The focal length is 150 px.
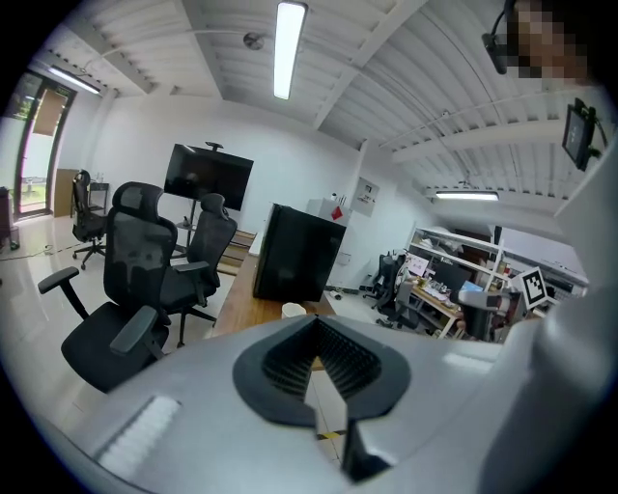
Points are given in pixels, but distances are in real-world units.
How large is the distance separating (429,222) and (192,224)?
4.982 metres

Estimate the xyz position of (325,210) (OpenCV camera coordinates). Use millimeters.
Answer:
(188, -450, 1860)

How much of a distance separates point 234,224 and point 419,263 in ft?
10.089

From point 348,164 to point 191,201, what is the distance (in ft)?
8.697

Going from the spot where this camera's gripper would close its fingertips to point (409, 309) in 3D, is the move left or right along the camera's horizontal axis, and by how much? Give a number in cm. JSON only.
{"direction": "right", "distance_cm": 109.4}

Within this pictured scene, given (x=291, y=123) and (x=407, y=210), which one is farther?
(x=407, y=210)

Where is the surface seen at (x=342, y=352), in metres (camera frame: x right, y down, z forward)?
(0.019, 0.066, 0.077)

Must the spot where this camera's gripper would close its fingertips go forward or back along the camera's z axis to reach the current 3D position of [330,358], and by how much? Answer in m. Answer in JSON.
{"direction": "back", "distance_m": 0.022}

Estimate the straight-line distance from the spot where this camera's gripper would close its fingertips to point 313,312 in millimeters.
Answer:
706

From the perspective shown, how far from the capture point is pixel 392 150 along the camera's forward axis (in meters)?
2.224

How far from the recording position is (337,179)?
233.5 cm

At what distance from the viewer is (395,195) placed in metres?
2.623

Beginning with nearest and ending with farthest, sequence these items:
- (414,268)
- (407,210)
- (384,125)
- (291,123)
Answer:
1. (384,125)
2. (291,123)
3. (414,268)
4. (407,210)

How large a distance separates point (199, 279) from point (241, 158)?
157.1 cm

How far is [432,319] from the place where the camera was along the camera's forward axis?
2067 mm

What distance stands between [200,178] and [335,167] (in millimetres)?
2040

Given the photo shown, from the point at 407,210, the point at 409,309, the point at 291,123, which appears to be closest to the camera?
the point at 409,309

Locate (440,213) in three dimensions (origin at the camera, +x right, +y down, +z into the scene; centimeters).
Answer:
(326.0, -79.9, 293.0)

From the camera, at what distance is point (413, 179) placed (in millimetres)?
2668

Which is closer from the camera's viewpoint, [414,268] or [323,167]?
[323,167]

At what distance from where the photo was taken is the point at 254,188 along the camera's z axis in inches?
81.38

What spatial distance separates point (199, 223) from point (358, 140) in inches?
110.26

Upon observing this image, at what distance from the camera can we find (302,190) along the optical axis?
224.5 cm

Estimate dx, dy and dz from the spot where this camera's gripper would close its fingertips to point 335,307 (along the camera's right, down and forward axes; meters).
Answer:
(0.371, 0.926, 2.069)

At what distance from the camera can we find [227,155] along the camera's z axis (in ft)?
5.087

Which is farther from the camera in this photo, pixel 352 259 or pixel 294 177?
pixel 352 259

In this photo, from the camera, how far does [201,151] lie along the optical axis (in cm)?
143.5
